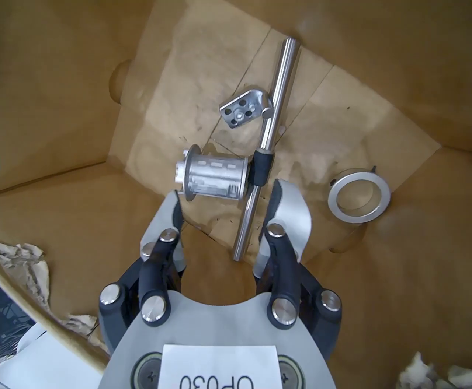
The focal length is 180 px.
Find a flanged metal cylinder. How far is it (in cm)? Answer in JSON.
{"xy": [222, 177], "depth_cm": 15.8}
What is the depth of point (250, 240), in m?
0.221
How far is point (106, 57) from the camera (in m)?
0.155
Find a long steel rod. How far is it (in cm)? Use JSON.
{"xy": [290, 46], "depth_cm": 13.2}
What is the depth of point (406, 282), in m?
0.103
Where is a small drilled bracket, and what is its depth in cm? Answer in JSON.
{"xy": [251, 103], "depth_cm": 15.2}
